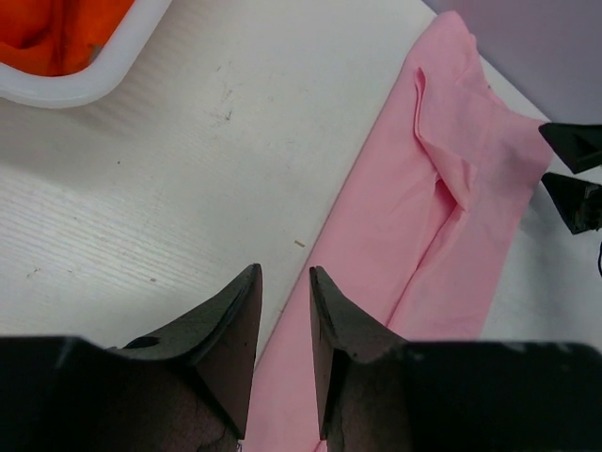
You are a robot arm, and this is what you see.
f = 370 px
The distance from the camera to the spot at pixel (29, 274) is 233 millimetres.
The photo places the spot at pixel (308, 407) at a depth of 303 millimetres.
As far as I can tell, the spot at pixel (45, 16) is 217 millimetres from the camera.
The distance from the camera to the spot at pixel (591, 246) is 534 millimetres.
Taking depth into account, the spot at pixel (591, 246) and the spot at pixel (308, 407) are 495 millimetres apart.
